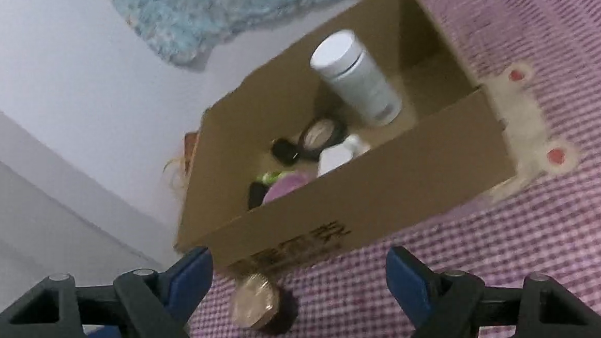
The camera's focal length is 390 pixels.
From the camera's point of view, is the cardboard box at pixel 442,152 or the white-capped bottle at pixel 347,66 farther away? the white-capped bottle
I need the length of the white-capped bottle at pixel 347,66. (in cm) 11.1 centimeters
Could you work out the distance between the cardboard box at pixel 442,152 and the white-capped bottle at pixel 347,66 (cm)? 14.1 centimeters
